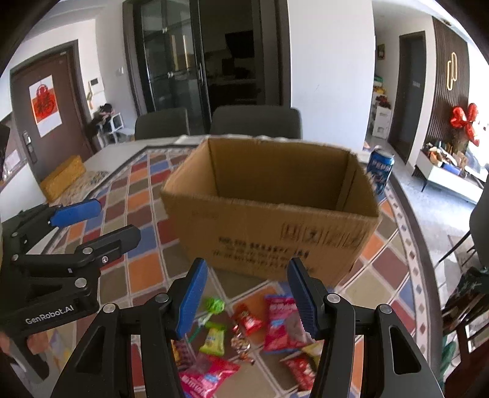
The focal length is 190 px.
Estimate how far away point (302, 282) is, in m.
0.09
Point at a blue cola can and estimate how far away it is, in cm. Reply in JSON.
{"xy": [379, 167], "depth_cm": 33.9}
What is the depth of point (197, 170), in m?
0.27
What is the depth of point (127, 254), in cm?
30.6
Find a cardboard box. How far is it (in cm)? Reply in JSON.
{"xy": [248, 205], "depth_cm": 16.3}
